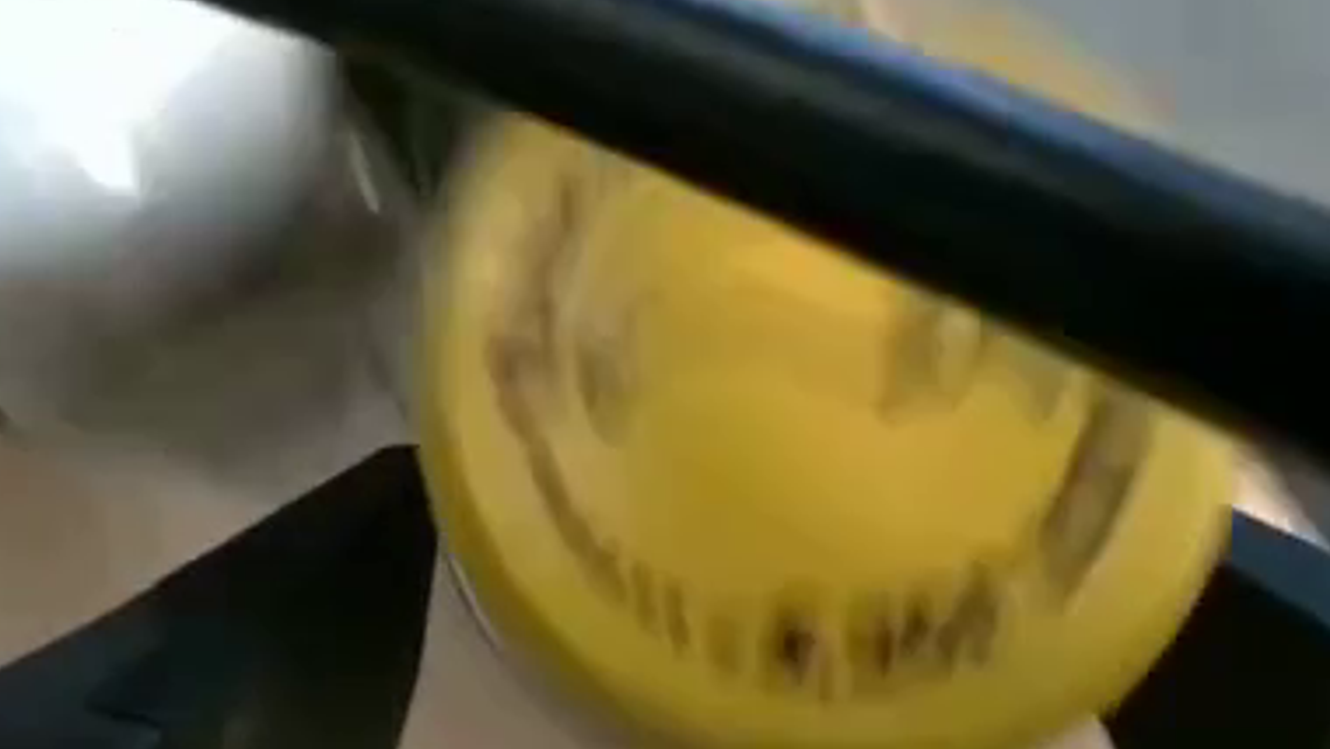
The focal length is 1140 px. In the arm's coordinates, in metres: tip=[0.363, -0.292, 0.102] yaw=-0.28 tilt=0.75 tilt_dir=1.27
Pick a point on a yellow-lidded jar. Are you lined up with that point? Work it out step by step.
Yellow-lidded jar: at (838, 533)
Where the gripper would land if lowered straight down: (738, 491)
Gap right in the picture ≈ 0.000 m
Gap up in the picture ≈ -0.012 m
Picture right, in the arm's axes = (cos(yaw), sin(yaw)) = (cos(-0.28), sin(-0.28)) = (0.961, -0.276)
Picture up, in the arm's axes = (-sin(yaw), cos(yaw)) = (0.276, 0.961)
Move = gap right × picture right + gap up × picture up = 0.000 × (0.961, -0.276) + (-0.012) × (0.276, 0.961) = (-0.003, -0.012) m
Goal = tip + move = (0.363, -0.292) + (-0.003, -0.012) = (0.360, -0.304) m
Length of the move = √((-0.003)² + (-0.012)²) = 0.012 m
Lined up (within 0.02 m)? 0.012 < 0.02, so yes
